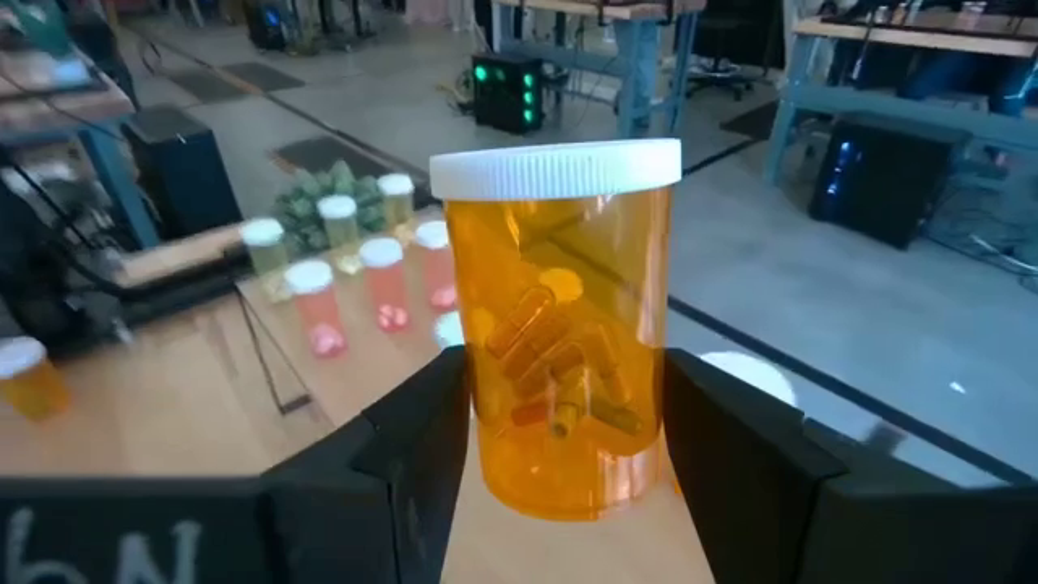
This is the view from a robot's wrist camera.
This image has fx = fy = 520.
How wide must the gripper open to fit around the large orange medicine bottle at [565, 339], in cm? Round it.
4 centimetres
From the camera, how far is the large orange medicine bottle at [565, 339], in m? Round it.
0.09 metres
